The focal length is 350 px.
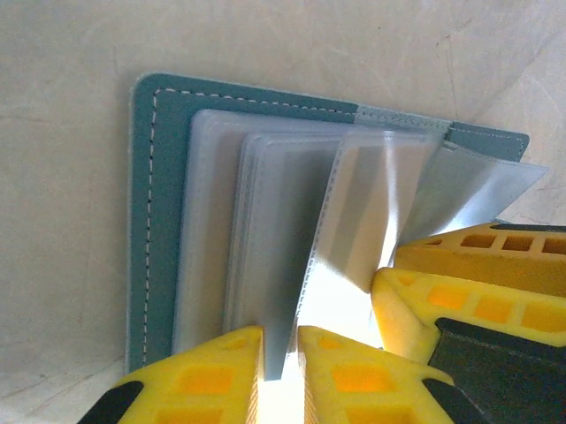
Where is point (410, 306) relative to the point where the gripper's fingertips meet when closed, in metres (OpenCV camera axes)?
(0.037, -0.009, 0.005)

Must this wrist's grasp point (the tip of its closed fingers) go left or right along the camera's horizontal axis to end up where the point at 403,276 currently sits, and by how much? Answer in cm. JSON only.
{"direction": "right", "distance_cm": 4.0}

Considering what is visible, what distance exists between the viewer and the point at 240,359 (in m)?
0.07

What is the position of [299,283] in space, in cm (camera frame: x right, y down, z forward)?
(0.6, 2.0, 9.7)

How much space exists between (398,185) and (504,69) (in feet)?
0.24

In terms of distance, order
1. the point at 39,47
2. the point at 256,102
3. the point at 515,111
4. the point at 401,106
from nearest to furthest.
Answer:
the point at 39,47
the point at 256,102
the point at 401,106
the point at 515,111

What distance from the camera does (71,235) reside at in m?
0.07

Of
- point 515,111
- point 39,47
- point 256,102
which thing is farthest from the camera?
point 515,111

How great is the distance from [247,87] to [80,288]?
2.23 inches

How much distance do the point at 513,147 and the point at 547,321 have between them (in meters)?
0.10

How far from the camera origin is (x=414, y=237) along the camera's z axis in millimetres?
133

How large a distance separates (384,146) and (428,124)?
0.03m

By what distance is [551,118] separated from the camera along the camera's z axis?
17.3cm

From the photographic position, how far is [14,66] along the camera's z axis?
0.180 feet

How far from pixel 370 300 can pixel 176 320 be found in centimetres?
7.2

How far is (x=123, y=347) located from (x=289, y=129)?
68 millimetres

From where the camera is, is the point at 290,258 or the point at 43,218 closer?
the point at 43,218

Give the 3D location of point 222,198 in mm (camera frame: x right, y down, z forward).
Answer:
(-12, -3, 77)

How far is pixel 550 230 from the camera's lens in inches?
4.56

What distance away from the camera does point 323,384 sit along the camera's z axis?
0.202 feet

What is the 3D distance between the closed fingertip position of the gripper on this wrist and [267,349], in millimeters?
10

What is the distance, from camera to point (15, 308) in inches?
2.72

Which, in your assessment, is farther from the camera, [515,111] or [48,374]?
[515,111]

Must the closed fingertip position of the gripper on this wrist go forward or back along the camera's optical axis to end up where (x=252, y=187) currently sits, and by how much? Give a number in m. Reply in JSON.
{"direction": "back", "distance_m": 0.017}

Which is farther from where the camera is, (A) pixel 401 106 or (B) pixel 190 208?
(A) pixel 401 106

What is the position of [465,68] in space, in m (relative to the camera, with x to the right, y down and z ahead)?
(0.065, -0.050, 0.119)

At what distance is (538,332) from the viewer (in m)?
0.08
